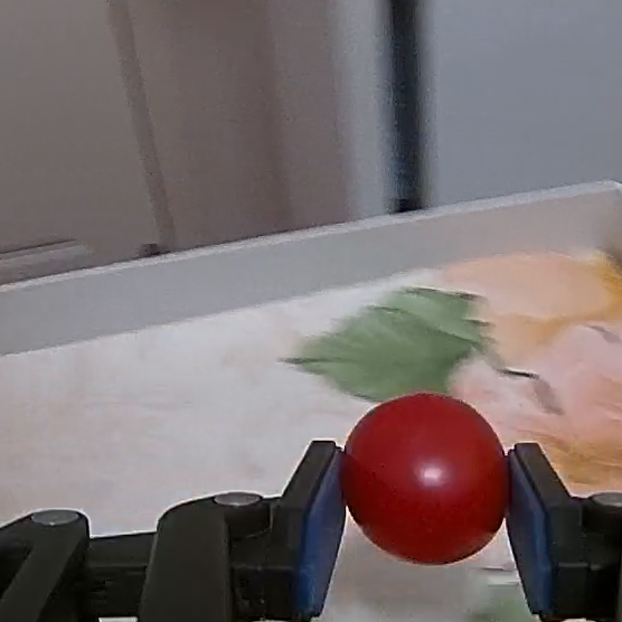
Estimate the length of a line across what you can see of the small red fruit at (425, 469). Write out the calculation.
True span ~ 2.9 cm
Opposite edges: (425, 393), (425, 564)
Span in pixels = 564 - 393 = 171 px
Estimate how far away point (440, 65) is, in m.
0.35
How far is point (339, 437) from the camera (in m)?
0.27
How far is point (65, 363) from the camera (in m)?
0.29
